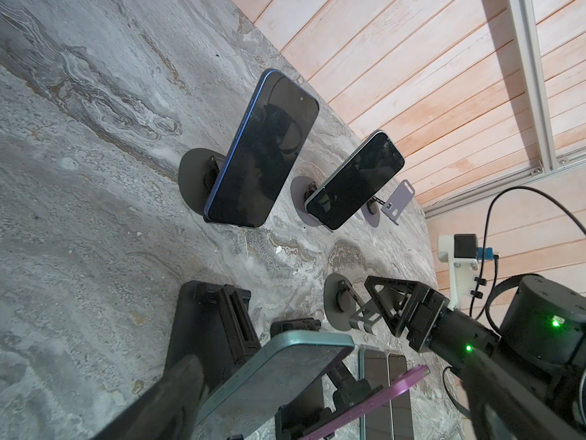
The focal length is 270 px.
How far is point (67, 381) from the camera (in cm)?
17.3
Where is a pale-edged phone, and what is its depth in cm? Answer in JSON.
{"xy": [375, 162], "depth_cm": 35.0}
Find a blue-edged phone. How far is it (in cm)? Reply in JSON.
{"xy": [282, 110], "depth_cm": 24.2}
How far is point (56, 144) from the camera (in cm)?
20.6
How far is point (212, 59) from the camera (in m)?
0.36
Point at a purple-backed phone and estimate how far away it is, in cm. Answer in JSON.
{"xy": [409, 378], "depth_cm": 21.7}
